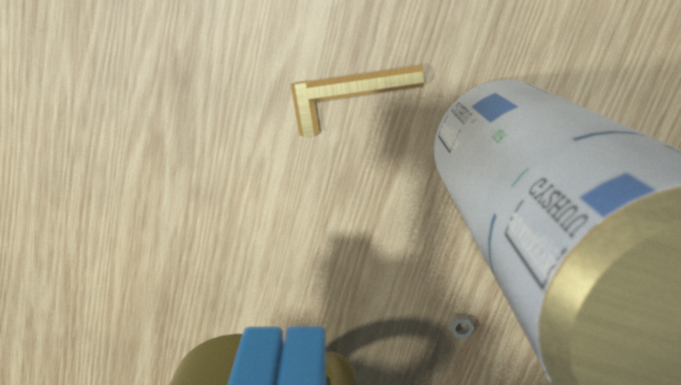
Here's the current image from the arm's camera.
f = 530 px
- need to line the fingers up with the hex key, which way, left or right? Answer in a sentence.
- To line up with the hex key, the gripper must shift right.
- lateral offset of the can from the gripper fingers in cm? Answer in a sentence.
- Centering the tool tip on the can calls for a sideways translation of 5.3cm right.
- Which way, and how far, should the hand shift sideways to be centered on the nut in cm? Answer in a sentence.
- The off-center distance of the nut from the gripper centerline is 7.0cm right.
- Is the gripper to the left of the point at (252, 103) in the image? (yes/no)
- No
